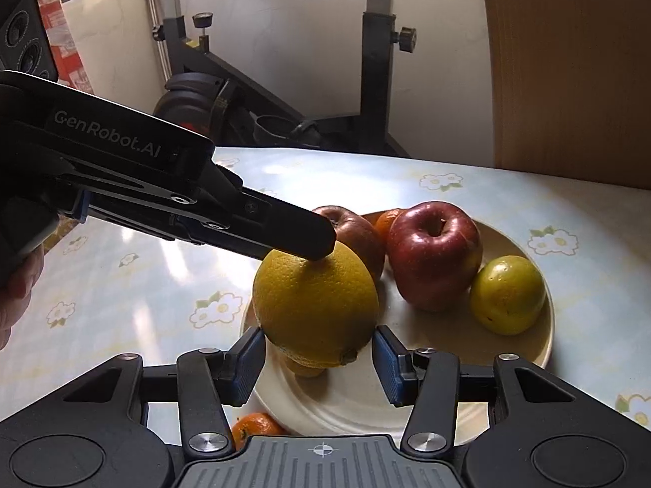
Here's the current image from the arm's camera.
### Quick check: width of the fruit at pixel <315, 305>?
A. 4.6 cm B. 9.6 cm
A.

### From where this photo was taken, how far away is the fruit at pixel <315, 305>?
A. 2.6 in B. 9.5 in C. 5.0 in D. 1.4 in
C.

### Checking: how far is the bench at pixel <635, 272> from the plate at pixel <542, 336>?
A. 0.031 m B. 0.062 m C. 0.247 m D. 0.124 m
D.

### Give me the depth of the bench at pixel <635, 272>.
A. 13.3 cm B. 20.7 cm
B.

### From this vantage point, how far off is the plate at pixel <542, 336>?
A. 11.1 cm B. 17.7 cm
B.

